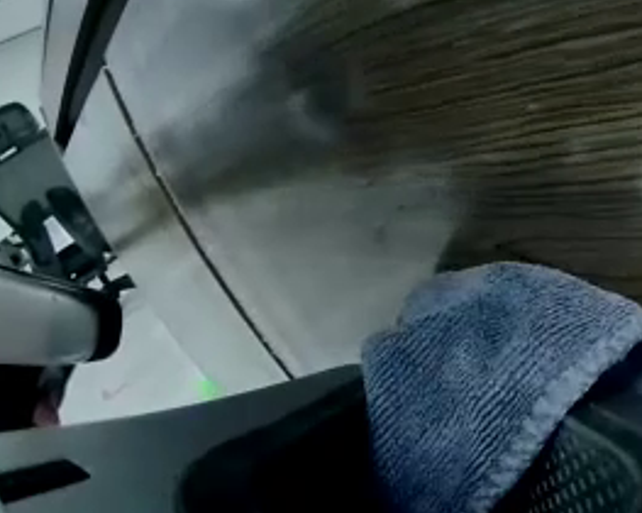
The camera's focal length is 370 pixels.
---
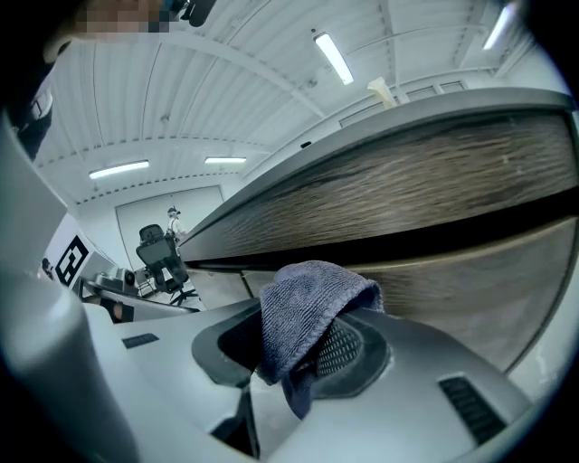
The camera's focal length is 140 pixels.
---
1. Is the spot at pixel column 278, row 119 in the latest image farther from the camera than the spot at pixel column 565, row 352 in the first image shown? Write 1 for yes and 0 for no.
1
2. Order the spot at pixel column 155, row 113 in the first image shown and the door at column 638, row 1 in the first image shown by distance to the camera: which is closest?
the door at column 638, row 1 in the first image shown
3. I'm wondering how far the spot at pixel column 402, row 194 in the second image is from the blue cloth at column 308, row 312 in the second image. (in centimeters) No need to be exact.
approx. 8 centimeters
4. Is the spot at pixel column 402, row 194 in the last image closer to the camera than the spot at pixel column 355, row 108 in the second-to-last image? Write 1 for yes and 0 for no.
1
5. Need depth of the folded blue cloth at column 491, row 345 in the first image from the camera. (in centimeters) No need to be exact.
approx. 7 centimeters
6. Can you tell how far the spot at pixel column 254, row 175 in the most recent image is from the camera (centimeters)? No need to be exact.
approx. 484 centimeters
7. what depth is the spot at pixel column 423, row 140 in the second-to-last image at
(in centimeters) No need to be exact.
approx. 9 centimeters
